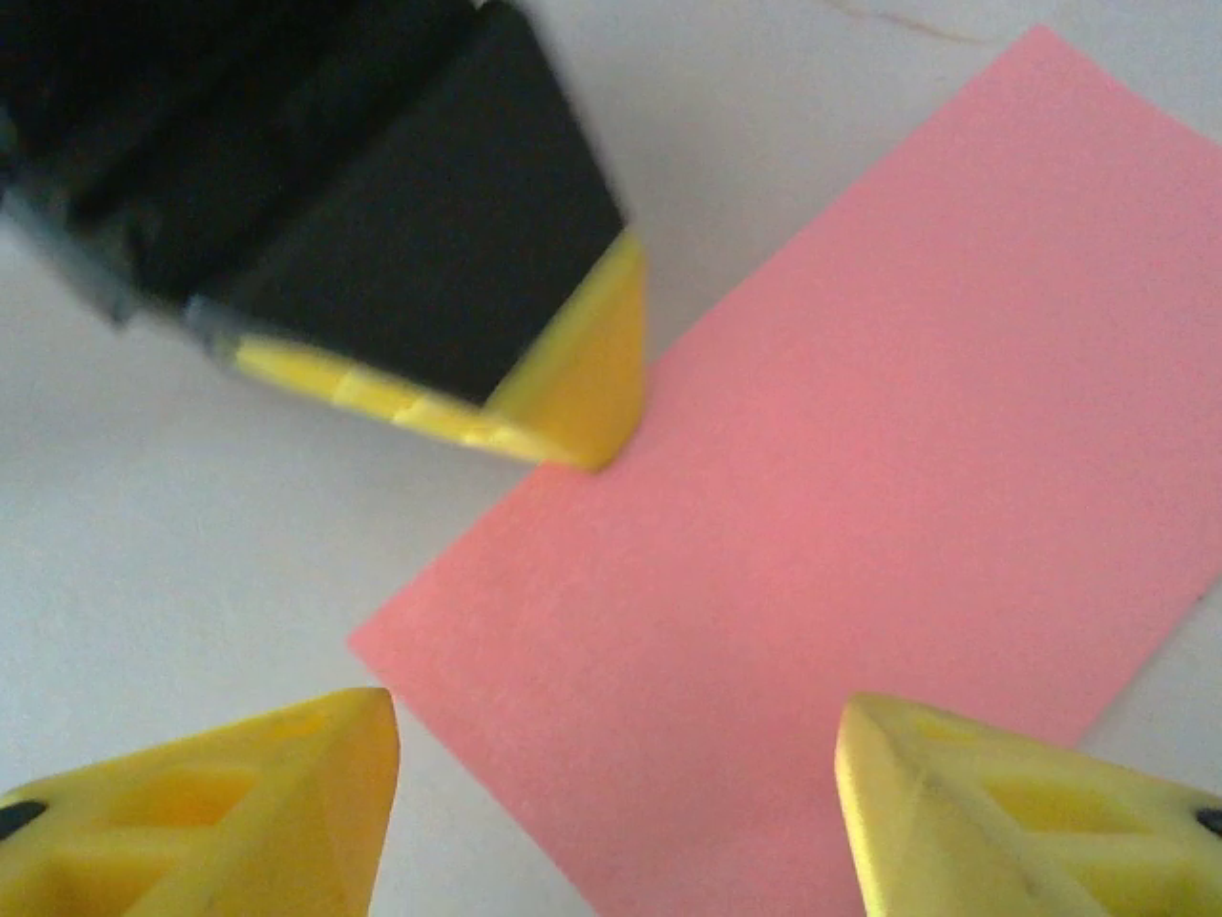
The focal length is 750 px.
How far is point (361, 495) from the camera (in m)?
0.176
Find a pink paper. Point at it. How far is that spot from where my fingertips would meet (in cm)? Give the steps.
Where the fingertips would meet: at (618, 727), depth: about 9.4 cm
Pink paper: at (919, 472), depth: about 15.2 cm
Ahead = object depth - fingertip depth = 15.2 - 9.4 = 5.8 cm
Right of the fingertips: about 6.2 cm
Down from the fingertips: about -3.1 cm
Total distance = sqrt(ahead^2 + right^2 + down^2) = sqrt(5.8^2 + 6.2^2 + (-3.1)^2) = 9.0 cm
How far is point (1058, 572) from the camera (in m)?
0.141
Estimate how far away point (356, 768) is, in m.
0.081
